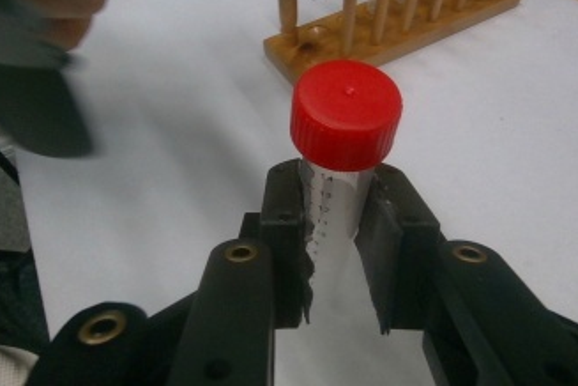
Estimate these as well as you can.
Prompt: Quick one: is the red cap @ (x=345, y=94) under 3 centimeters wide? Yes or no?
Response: yes

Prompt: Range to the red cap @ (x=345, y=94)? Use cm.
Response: 5.9

